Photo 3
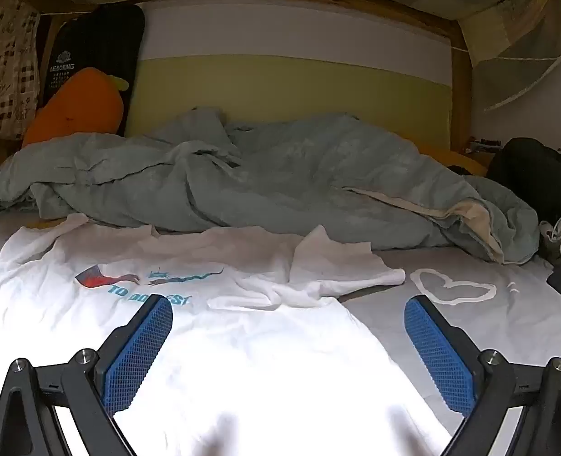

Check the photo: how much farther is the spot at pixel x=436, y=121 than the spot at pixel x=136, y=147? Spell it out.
forty-three centimetres
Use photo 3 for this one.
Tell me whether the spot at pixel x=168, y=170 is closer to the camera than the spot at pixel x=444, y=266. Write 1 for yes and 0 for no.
0
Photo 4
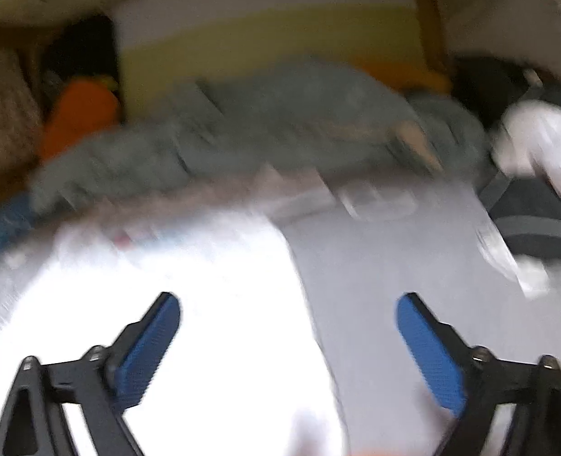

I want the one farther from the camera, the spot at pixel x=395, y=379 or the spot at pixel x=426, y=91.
the spot at pixel x=426, y=91
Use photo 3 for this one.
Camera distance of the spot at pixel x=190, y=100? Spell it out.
ninety-nine centimetres
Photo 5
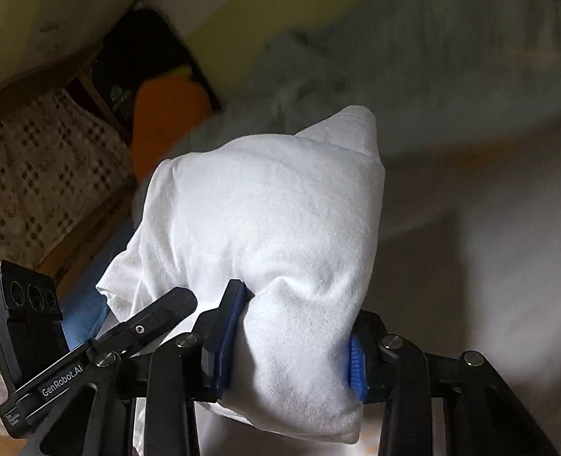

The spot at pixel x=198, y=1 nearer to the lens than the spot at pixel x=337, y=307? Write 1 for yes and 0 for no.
0
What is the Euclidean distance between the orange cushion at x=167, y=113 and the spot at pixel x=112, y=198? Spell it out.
forty-four centimetres
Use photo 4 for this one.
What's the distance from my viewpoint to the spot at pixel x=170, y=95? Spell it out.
one hundred centimetres
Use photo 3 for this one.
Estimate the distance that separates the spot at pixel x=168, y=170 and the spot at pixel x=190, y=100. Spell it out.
fifty-five centimetres
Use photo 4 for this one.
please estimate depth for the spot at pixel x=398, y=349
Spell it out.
twenty-three centimetres
